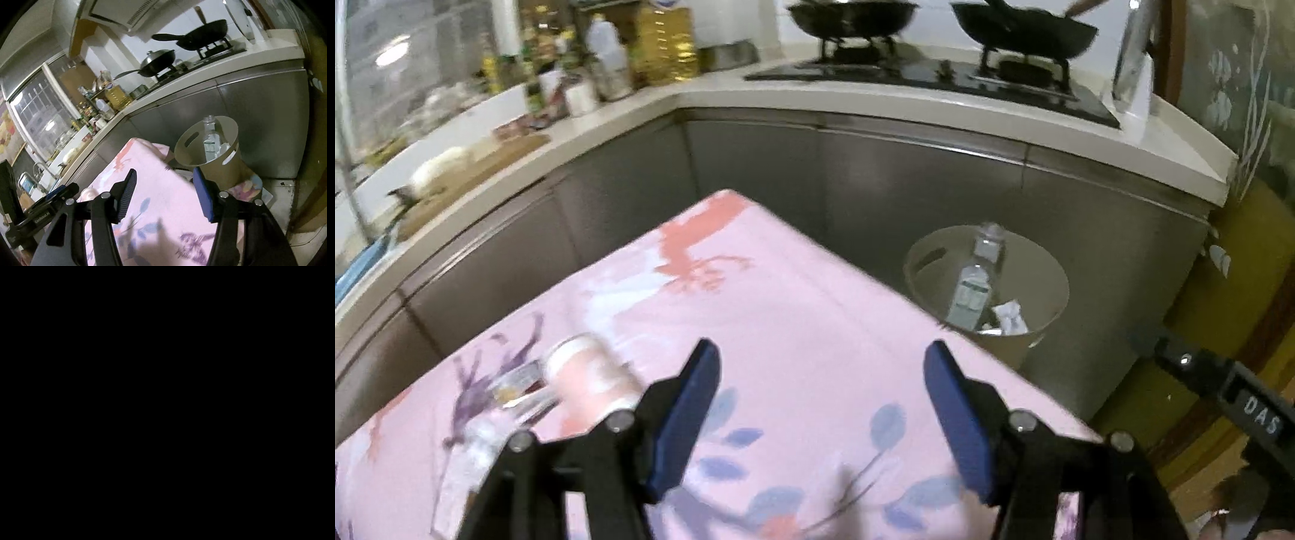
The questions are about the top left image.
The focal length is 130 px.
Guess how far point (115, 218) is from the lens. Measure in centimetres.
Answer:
6.7 cm
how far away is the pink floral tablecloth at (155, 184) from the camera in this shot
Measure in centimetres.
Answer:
29.6 cm
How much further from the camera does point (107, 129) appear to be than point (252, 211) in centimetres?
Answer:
80.7 cm
